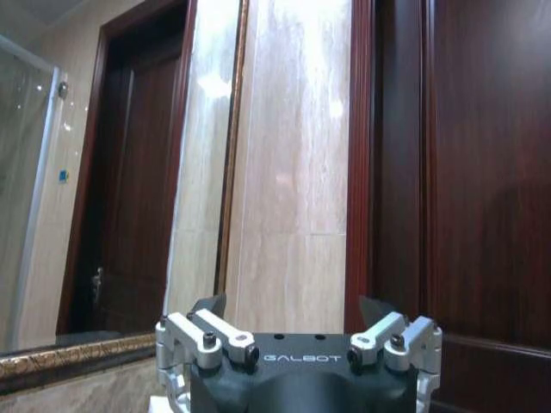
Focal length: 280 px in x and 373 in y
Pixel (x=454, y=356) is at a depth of 72.9cm.
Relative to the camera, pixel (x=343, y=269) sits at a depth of 80.5cm.
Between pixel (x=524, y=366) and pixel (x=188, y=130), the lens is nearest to pixel (x=524, y=366).
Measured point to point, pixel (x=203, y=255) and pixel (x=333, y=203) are 51.0cm apart.
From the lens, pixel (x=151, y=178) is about 134.8cm away.
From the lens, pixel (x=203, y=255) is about 104.2cm away.
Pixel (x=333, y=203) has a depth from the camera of 84.9cm.
